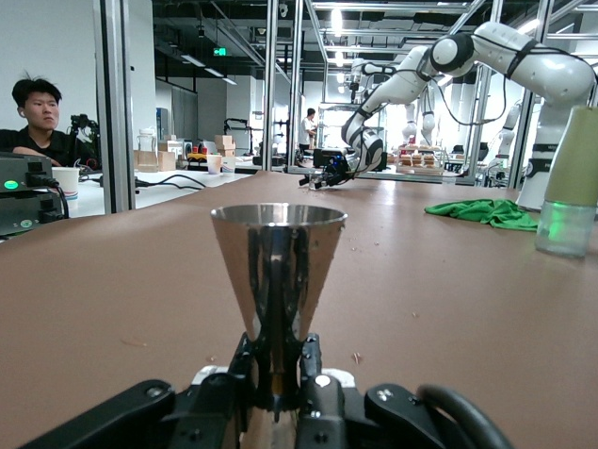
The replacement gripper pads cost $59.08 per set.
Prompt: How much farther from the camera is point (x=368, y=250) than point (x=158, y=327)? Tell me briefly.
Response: Something like 0.265 meters.

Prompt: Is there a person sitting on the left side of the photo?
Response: Yes, there is

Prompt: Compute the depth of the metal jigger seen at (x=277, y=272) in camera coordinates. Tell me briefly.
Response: I'd say 0.109 meters.

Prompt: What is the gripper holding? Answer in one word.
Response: Jigger

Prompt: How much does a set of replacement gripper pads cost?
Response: $59.08 per set

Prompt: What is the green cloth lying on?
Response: The brown tabletop

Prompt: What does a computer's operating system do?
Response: It manages the computer's hardware and lets other programs run on it.

